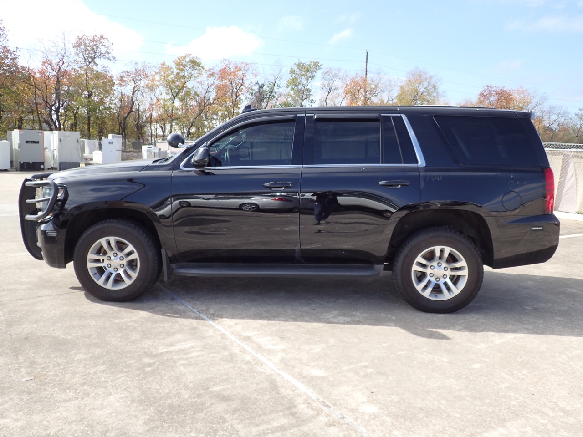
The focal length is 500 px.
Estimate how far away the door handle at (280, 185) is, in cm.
443.4
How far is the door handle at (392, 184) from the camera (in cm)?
438.5
